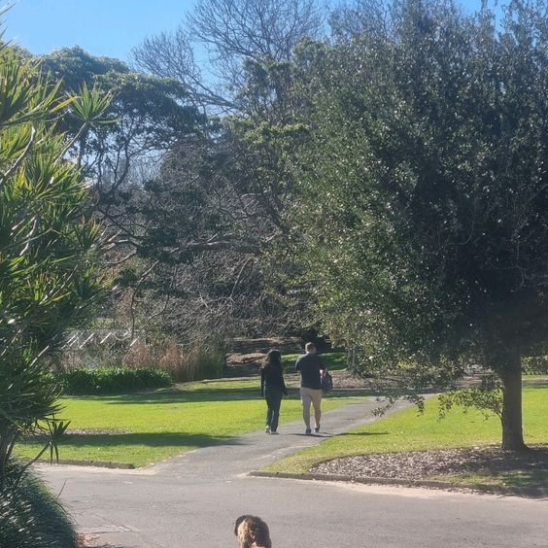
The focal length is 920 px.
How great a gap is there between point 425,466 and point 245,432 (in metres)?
6.69

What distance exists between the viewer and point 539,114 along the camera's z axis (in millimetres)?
12510

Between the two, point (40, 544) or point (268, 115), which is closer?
point (40, 544)

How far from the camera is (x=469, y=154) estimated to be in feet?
39.7

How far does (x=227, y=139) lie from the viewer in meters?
32.3

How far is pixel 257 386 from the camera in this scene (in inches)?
1332

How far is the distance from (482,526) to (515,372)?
168 inches

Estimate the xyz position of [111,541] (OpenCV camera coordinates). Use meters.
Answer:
(-1.71, 2.81, 9.72)

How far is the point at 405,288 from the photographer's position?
1215 centimetres

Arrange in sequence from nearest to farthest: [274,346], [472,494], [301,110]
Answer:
[472,494], [301,110], [274,346]

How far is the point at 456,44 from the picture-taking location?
518 inches

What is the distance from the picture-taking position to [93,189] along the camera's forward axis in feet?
88.2

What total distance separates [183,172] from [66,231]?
24.2 metres

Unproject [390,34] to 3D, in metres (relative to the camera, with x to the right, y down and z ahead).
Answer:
(1.74, -3.60, 13.85)

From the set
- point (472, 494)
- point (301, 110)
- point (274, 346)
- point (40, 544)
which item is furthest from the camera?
point (274, 346)

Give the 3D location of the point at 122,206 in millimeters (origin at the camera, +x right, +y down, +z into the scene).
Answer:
(-5110, -2284, 31321)

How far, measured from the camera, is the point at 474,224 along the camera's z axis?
12.1 metres

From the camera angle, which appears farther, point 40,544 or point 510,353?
point 510,353

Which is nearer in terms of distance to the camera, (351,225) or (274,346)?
(351,225)

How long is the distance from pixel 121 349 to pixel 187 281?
5.98 meters

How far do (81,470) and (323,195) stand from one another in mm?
6432

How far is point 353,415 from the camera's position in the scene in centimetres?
2212

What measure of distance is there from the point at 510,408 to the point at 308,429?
561 cm
